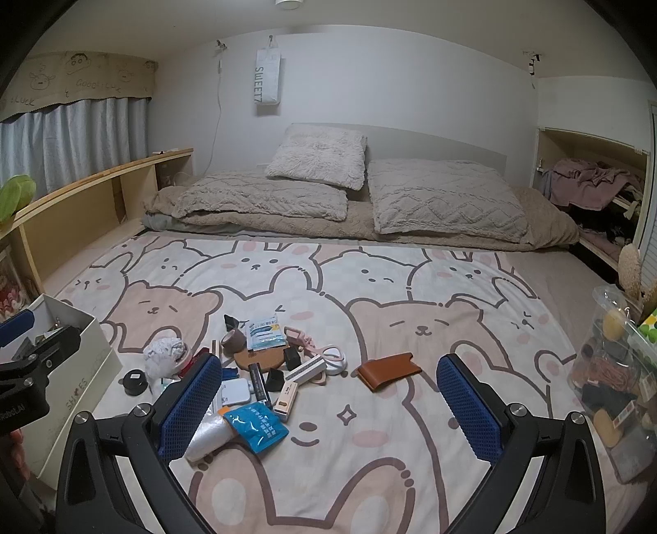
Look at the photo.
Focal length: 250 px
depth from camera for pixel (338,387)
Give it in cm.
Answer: 37.0
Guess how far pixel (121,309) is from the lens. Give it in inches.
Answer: 18.6
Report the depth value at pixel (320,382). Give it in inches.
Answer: 14.6
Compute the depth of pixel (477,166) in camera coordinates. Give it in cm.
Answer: 96.6
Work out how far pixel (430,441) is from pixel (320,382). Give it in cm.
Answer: 18.8
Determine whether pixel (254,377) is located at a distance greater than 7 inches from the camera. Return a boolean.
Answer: true
